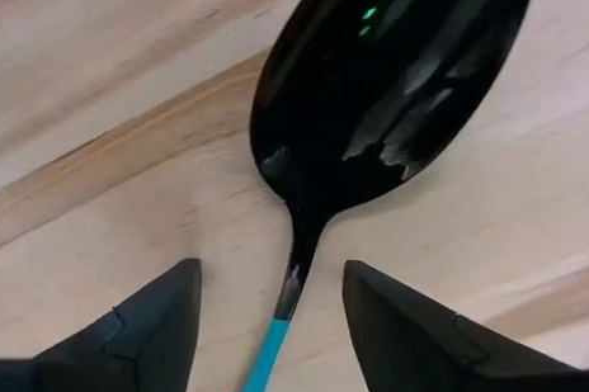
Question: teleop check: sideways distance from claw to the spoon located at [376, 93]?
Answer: It comes to 17 mm to the right.

